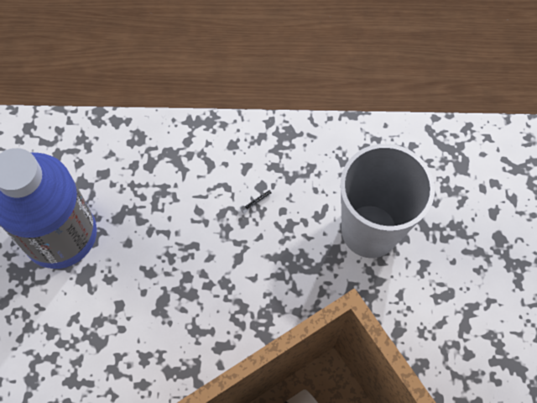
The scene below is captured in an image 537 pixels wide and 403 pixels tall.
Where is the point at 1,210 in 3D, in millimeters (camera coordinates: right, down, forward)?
(-180, 6, 519)

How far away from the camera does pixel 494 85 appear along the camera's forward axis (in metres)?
1.660

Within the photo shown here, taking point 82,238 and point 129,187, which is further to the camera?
point 129,187

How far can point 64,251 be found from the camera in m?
0.573

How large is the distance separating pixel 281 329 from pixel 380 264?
0.094 m

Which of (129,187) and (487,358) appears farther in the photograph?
(129,187)

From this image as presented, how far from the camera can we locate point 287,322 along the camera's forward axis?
58.8 centimetres

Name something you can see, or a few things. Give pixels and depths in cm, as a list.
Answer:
- bottle (44, 209): 51.9 cm
- cup (383, 198): 60.6 cm

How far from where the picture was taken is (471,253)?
61.0 cm

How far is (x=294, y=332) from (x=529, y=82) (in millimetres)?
1361

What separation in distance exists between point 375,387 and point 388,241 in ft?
0.338

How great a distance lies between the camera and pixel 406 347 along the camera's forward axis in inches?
22.90

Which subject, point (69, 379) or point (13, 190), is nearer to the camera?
point (13, 190)

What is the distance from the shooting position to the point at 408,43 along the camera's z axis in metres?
1.698

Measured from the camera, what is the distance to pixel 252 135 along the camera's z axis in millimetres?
648

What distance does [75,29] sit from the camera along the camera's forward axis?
170.2 centimetres

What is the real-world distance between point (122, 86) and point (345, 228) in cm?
116.3

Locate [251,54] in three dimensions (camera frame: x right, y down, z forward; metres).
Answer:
(-0.038, -0.322, 1.683)
